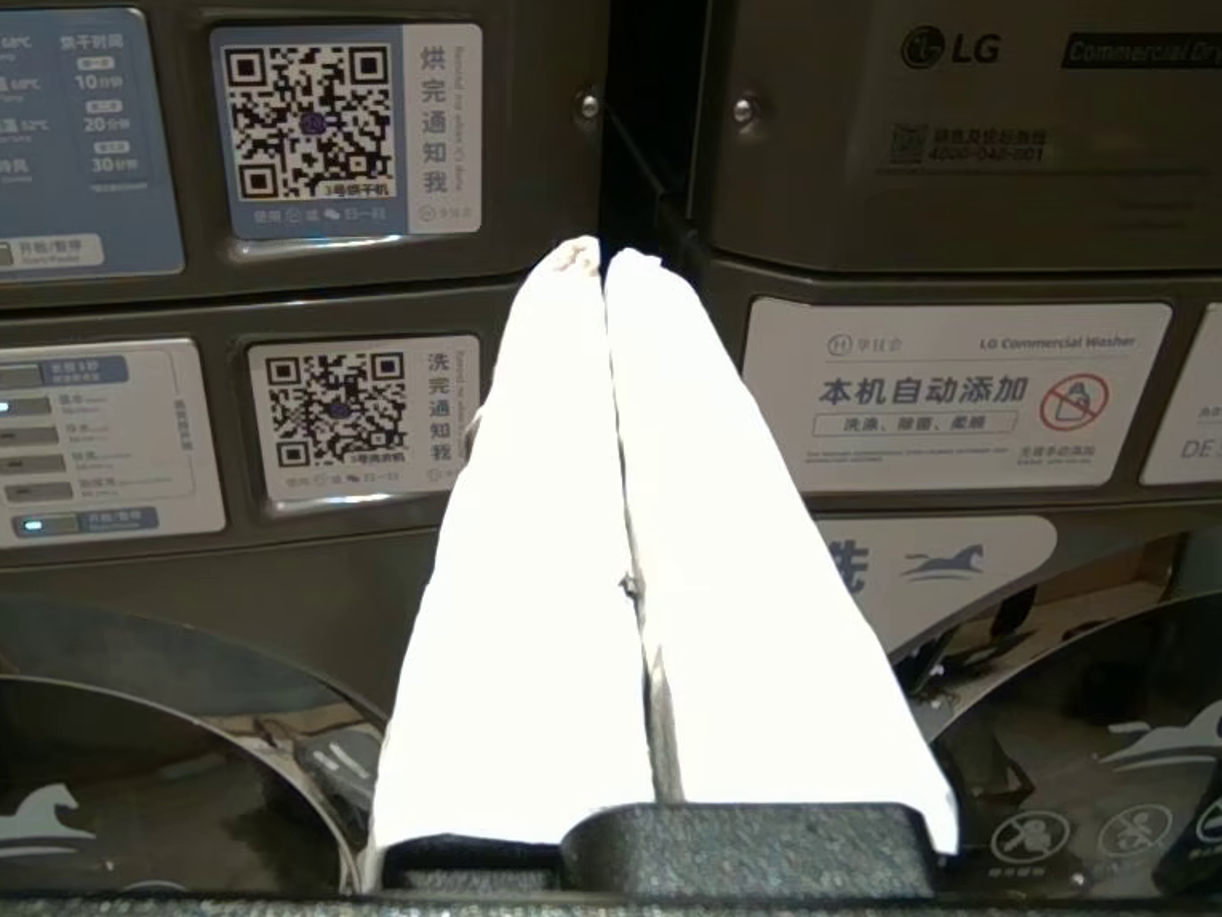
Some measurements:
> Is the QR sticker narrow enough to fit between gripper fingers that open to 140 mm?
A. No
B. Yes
B
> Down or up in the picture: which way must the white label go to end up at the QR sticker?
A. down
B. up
B
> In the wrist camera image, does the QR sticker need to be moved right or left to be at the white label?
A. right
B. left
A
